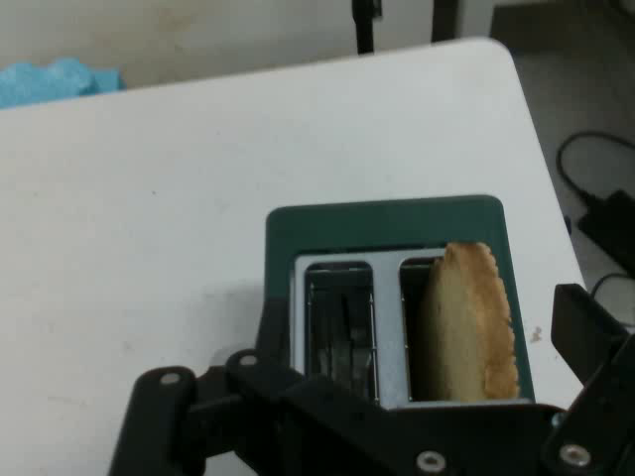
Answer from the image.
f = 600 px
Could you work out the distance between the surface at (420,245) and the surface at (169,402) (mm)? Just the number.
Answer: 206
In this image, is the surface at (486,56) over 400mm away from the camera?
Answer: yep
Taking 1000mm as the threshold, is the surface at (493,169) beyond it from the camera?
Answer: nope
